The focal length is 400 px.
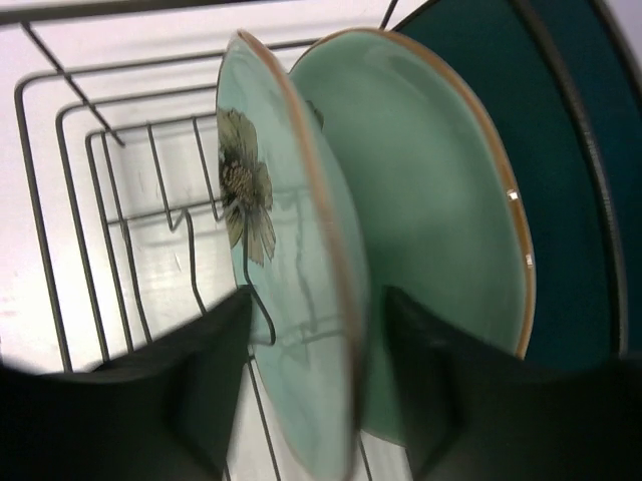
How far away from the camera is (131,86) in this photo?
0.937ft

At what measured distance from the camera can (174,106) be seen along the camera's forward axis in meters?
0.290

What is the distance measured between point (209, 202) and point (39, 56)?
0.157m

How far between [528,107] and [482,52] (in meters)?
0.028

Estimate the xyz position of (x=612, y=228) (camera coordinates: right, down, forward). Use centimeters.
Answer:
(9.3, -0.3, 12.3)

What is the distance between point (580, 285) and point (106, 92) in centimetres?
30.8

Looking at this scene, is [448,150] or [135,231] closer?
[448,150]

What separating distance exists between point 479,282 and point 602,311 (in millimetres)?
41

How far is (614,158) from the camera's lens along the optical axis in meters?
0.128

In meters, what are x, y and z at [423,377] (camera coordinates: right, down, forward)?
(0.025, 0.033, 0.093)

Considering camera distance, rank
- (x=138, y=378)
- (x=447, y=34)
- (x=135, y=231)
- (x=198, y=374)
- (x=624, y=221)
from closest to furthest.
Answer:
1. (x=138, y=378)
2. (x=198, y=374)
3. (x=624, y=221)
4. (x=447, y=34)
5. (x=135, y=231)

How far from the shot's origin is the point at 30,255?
0.261 meters

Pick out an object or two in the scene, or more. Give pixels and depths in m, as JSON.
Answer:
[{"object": "dark teal plate", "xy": [562, 140], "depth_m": 0.129}, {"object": "dish rack", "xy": [91, 200], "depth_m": 0.272}]

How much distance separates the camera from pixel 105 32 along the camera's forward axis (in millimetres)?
287

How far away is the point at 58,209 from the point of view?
267mm

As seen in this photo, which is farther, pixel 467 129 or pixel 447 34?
pixel 447 34

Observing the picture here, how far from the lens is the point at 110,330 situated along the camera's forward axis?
265mm

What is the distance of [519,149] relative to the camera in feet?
0.449
